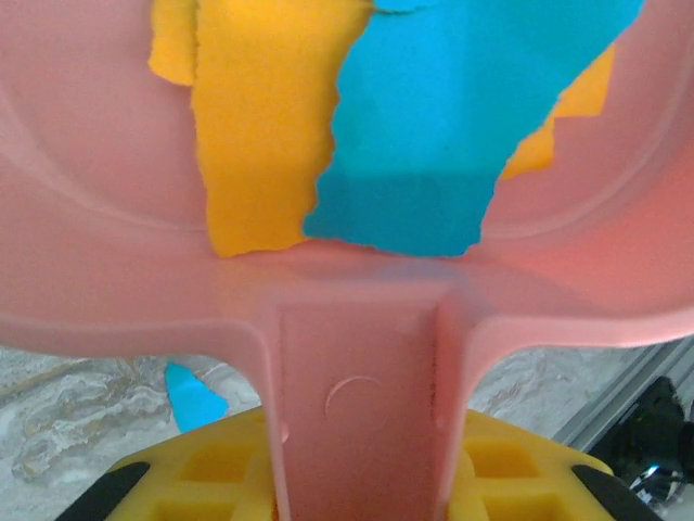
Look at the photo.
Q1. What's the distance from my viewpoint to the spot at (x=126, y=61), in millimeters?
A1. Around 71 millimeters

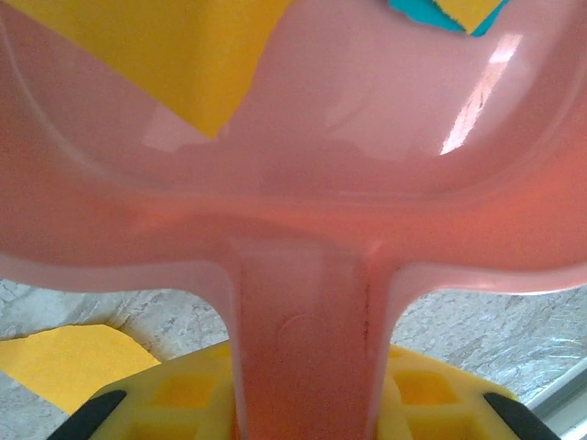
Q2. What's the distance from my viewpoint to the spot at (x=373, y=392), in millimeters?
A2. Around 60 millimeters

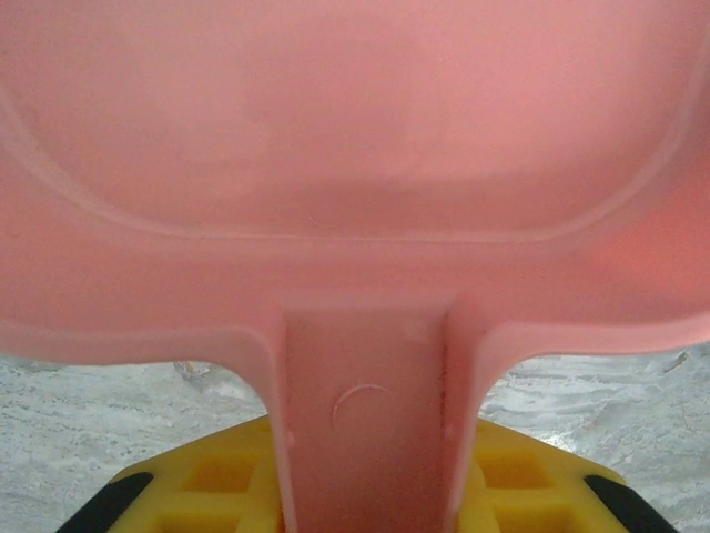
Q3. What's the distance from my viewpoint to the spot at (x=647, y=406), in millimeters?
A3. Around 313 millimeters

